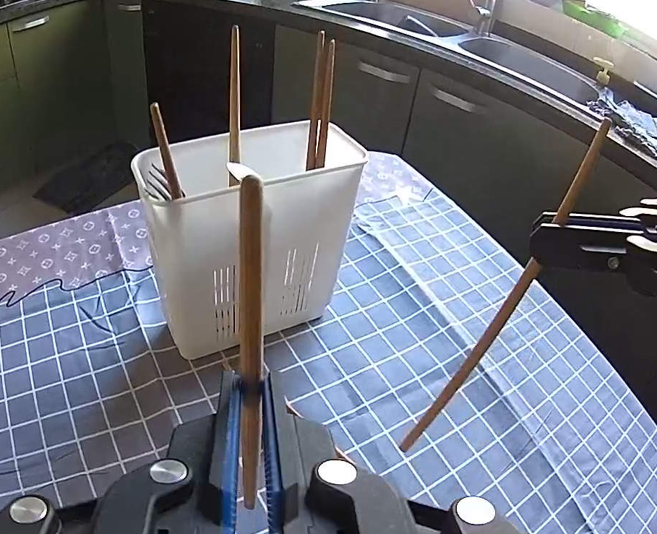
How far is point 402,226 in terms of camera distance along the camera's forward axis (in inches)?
19.70

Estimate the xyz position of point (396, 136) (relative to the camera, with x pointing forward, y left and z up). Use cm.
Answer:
(98.1, -16.1, 29.6)

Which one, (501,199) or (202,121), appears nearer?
(501,199)

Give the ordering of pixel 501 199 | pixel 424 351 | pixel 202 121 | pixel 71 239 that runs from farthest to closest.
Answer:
pixel 202 121, pixel 501 199, pixel 71 239, pixel 424 351

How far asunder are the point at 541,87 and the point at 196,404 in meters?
0.852

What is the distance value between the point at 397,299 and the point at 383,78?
672 mm

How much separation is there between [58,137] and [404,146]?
1.397 m

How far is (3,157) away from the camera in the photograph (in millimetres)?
1340

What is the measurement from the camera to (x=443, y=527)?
70 millimetres

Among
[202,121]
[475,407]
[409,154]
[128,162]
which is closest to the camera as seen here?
[475,407]

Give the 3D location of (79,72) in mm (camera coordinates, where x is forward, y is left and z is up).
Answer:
(1431, 948, 786)

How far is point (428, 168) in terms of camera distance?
0.973 metres

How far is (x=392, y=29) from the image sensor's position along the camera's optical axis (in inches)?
35.89

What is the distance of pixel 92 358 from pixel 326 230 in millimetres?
212

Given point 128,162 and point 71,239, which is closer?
point 71,239

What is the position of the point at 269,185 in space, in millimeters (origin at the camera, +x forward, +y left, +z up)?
(249, 33, 47)

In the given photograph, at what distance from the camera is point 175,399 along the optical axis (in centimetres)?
30.6

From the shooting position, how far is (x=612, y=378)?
0.384m

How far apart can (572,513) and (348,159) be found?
0.328 m

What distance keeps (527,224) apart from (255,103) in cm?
79.3

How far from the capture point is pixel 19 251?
38.5 centimetres

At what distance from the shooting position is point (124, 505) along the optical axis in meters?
0.062

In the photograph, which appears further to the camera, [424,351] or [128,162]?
[128,162]
